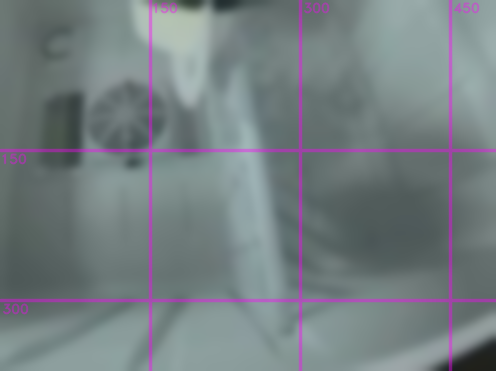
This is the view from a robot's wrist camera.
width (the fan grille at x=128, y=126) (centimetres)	8.3
